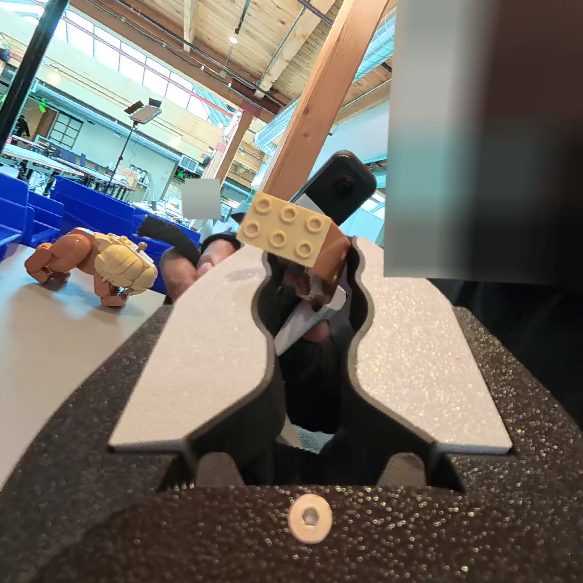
camera distance the spot at (574, 394) minus the spot at (332, 222) - 0.080 m
distance to the spot at (335, 103) minus distance to the spot at (69, 244) - 1.301 m
Euclidean distance the spot at (332, 222) to the spot at (69, 244) - 0.411 m
range delta the spot at (459, 294) minus the spot at (269, 280) - 0.201 m
the spot at (315, 101) depth (from camera) - 1.697 m
